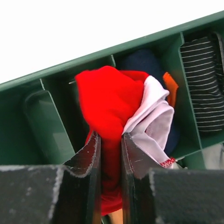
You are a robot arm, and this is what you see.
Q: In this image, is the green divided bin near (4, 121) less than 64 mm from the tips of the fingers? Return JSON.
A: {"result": false}
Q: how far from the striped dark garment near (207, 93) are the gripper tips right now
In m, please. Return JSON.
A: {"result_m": 0.108}
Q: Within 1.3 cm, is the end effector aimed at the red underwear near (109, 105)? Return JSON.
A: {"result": false}
